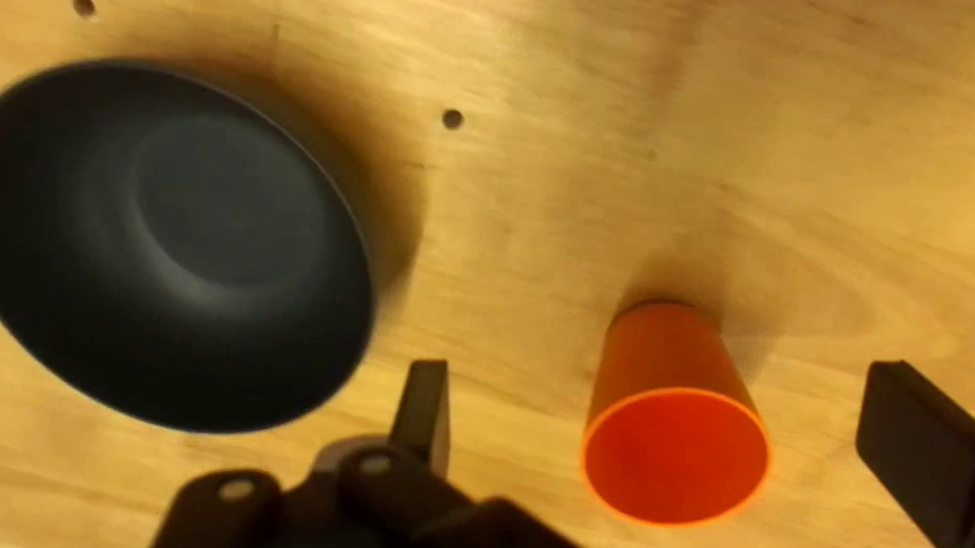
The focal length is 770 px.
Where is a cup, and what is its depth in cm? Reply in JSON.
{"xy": [674, 443], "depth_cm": 36.9}
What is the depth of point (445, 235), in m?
0.36
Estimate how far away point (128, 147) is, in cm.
34.5
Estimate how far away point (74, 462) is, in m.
0.47
